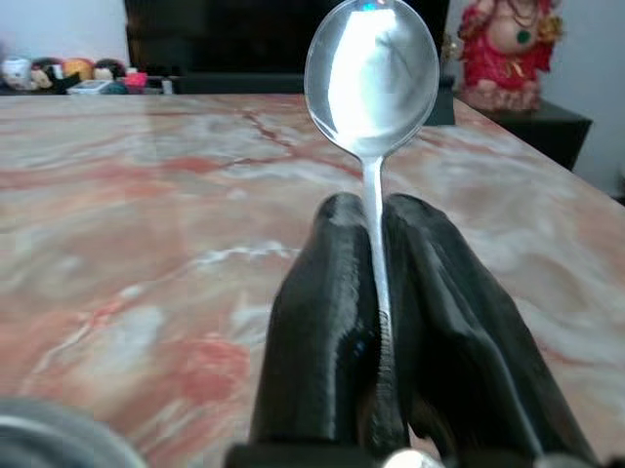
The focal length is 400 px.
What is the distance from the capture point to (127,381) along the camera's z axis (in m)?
0.18

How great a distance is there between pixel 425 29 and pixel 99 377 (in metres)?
0.20

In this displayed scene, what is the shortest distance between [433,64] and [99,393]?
0.19m

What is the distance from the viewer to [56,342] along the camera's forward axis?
0.20 m

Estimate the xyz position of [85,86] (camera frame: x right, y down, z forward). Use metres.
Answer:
(-0.754, -0.474, 1.283)

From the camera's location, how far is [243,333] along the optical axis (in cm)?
20.8

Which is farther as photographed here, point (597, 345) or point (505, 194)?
point (505, 194)

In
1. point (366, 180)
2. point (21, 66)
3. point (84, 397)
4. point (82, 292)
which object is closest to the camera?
point (366, 180)

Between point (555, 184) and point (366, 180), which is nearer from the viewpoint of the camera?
point (366, 180)

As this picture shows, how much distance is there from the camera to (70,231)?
0.971ft

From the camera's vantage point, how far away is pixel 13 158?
43.7 centimetres

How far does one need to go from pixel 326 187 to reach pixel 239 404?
0.23 metres

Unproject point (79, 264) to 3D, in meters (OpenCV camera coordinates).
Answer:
(-0.156, 0.025, 0.260)

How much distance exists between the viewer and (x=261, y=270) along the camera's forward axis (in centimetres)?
25.5

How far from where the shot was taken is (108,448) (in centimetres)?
14.3

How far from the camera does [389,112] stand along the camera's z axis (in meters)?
0.12

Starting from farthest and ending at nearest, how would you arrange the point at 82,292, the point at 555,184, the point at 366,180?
the point at 555,184 → the point at 82,292 → the point at 366,180

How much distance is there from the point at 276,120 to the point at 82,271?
383 millimetres

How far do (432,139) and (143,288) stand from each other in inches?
15.91

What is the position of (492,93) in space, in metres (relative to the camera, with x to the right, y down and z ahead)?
(0.653, -0.488, 1.387)

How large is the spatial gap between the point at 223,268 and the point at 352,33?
17.5cm

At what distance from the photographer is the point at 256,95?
2.419 feet

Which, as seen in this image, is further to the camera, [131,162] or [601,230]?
[131,162]
